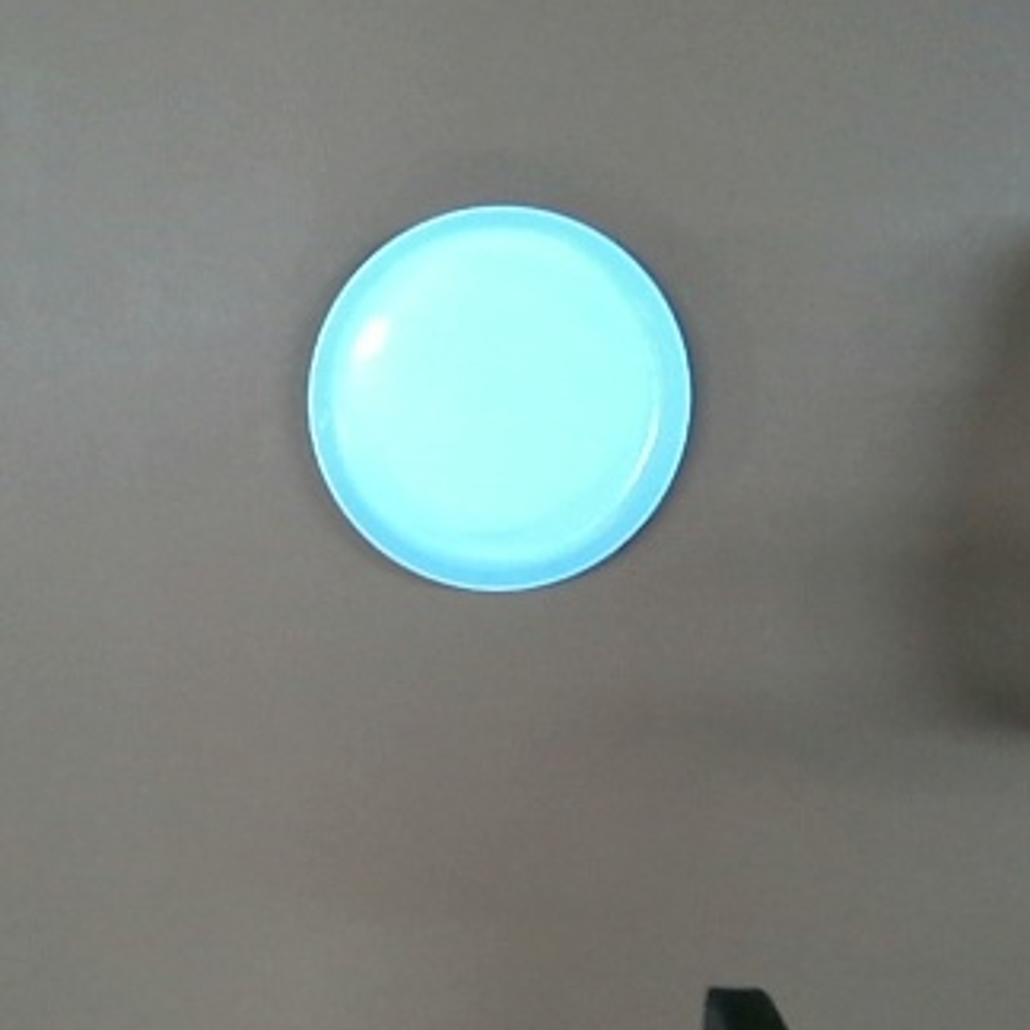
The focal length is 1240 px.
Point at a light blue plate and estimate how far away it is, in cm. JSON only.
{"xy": [503, 370], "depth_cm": 60.7}
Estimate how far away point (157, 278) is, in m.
0.62
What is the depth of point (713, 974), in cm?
65.9
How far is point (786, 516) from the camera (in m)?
0.62
